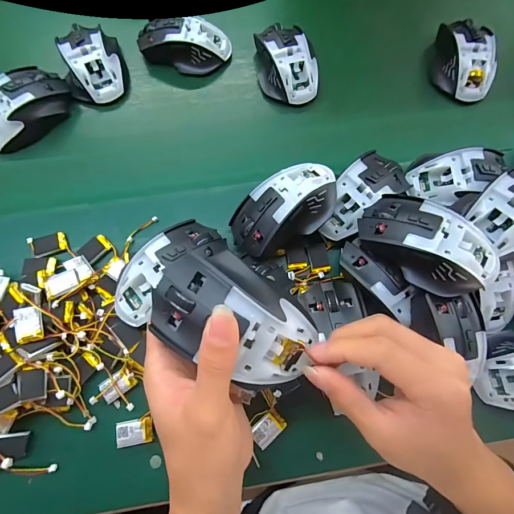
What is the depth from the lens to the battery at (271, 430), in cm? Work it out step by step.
Opposite edges: (280, 415), (254, 442)
Real span across the view ≈ 3.4 cm
Apparent span = √((280 - 254)² + (442 - 415)²) = 37 px
Focal length ≈ 330 px
Distance = focal length × real span / apparent span = 330 × 3.4 / 37 = 30.3 cm
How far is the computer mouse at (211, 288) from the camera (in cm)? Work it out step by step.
Opposite edges: (165, 267), (302, 374)
Real span across the view ≈ 11.5 cm
Apparent span = √((302 - 165)² + (374 - 267)²) = 174 px
Distance = focal length × real span / apparent span = 330 × 11.5 / 174 = 21.8 cm
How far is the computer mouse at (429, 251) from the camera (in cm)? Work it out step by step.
Opposite edges: (372, 205), (486, 286)
Real span across the view ≈ 12.5 cm
Apparent span = √((486 - 372)² + (286 - 205)²) = 140 px
Distance = focal length × real span / apparent span = 330 × 12.5 / 140 = 29.5 cm
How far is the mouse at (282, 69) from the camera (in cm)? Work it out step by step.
Opposite edges: (294, 25), (294, 105)
Real span across the view ≈ 10.1 cm
Apparent span = 105 - 25 = 80 px
Distance = focal length × real span / apparent span = 330 × 10.1 / 80 = 41.7 cm
